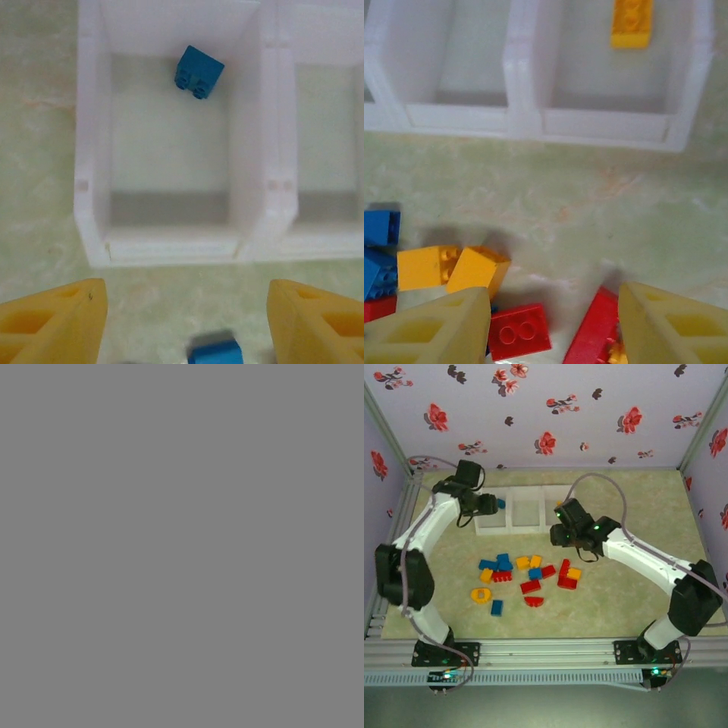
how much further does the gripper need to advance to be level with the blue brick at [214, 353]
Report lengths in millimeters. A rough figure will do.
70 mm

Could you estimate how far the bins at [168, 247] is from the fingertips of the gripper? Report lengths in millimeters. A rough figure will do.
113 mm

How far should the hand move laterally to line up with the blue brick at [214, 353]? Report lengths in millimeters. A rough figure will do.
Right by 22 mm

